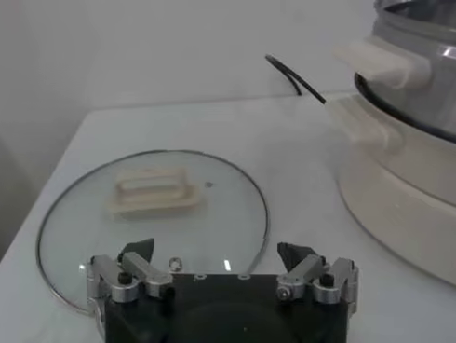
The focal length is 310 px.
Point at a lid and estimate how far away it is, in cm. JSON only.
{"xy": [175, 197], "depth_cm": 36.5}
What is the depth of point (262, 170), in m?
0.457
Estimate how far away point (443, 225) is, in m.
0.266
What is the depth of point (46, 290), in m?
0.319
